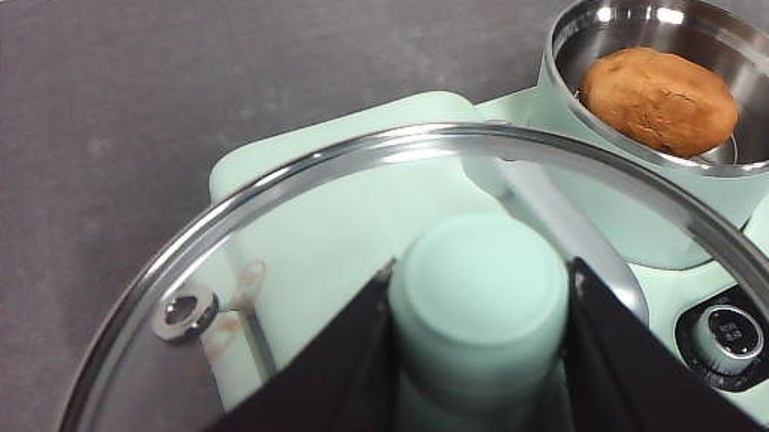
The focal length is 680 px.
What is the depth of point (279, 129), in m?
0.513
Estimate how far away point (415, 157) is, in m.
0.198
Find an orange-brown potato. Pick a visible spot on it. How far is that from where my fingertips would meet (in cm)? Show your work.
Where the fingertips would meet: pixel (486, 286), depth ≈ 12.3 cm
Orange-brown potato: pixel (660, 100), depth ≈ 39.4 cm
Ahead = object depth - fingertip depth = 39.4 - 12.3 = 27.1 cm
Right of the fingertips ≈ 10.3 cm
Down from the fingertips ≈ -4.3 cm
Total distance = sqrt(ahead^2 + right^2 + down^2) = sqrt(27.1^2 + 10.3^2 + (-4.3)^2) = 29.3 cm
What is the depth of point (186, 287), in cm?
16.5
